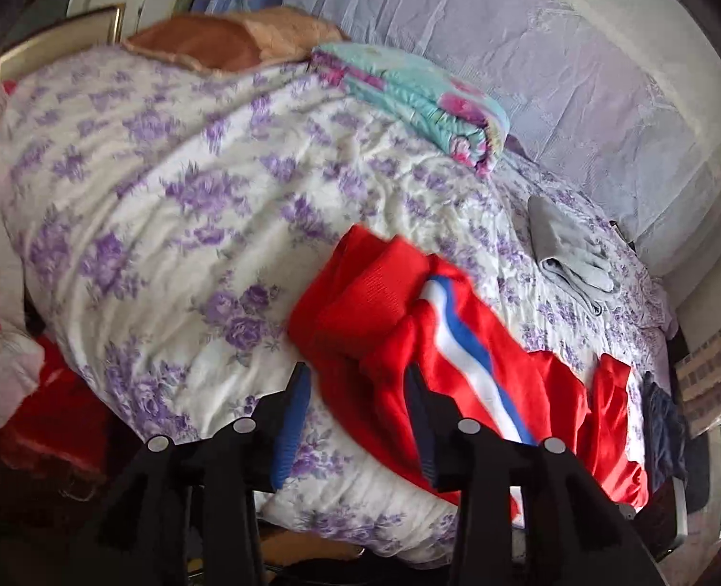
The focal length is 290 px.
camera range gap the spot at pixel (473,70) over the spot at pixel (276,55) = 9 in
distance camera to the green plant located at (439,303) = not in view
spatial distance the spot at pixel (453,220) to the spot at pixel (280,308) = 10 in
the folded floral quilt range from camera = 19 in
